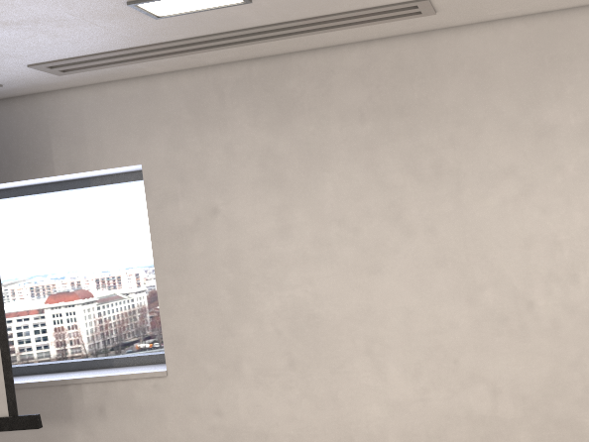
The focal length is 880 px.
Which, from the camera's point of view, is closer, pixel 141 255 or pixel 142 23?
pixel 142 23

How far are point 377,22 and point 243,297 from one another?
2021mm

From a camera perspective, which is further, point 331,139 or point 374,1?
point 331,139

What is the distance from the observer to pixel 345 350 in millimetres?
5740

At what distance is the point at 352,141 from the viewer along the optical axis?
571 cm

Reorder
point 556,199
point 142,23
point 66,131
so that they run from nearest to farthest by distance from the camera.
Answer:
point 142,23
point 556,199
point 66,131

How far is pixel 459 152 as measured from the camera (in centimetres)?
552

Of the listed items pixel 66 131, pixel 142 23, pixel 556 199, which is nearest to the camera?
pixel 142 23

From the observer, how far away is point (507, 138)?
5.44 metres

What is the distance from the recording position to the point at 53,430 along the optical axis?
633 cm

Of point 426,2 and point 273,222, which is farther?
point 273,222

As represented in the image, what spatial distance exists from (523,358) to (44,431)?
11.2 ft

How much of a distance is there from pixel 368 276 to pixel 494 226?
872 mm

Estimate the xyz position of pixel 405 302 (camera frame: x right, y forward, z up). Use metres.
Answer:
(0.71, 5.63, -0.53)

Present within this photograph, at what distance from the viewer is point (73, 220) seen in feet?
22.1

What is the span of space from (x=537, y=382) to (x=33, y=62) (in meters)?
3.63

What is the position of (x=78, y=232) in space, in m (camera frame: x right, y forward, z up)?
(-1.61, 6.72, -0.09)

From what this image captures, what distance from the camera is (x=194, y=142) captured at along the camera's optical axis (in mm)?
6006

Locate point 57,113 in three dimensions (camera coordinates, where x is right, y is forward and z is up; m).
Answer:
(-1.64, 6.28, 0.74)

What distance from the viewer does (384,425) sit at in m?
5.67

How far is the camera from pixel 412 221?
5.61m

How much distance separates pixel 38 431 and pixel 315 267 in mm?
2371

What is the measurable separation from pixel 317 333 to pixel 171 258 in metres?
1.14
